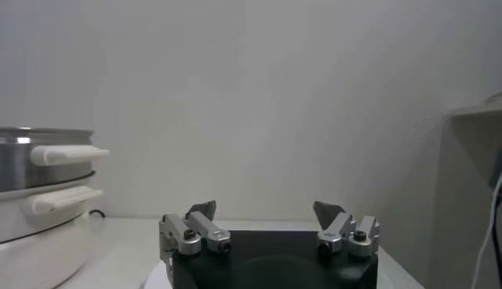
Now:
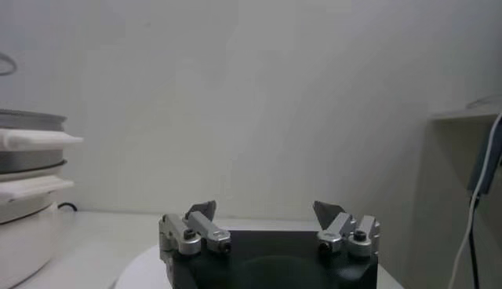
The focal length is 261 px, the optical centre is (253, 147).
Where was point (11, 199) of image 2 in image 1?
[52, 208]
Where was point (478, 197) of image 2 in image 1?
[499, 194]
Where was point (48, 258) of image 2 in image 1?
[83, 262]
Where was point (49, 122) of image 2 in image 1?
[79, 137]
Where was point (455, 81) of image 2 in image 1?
[473, 75]
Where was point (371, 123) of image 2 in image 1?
[386, 122]
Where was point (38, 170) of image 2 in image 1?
[72, 182]
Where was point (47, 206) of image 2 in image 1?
[80, 214]
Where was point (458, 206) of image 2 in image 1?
[482, 203]
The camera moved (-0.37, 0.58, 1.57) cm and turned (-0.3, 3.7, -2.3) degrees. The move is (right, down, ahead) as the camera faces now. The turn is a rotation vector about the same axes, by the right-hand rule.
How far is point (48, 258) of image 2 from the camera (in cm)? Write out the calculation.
In image 1: (83, 262)
Lens distortion: small
Without the rotation = (83, 262) rotated by (0.3, -3.7, 2.3) degrees = (54, 258)
Disparity in x = 54 - 48 = 6 px, too small to triangulate
Depth by eye ~ 36.1 cm
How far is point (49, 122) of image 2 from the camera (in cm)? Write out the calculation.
In image 1: (79, 137)
Lens distortion: small
Without the rotation = (79, 137) rotated by (0.3, -3.7, 2.3) degrees = (54, 127)
Disparity in x = 54 - 49 = 5 px, too small to triangulate
Depth by eye ~ 34.1 cm
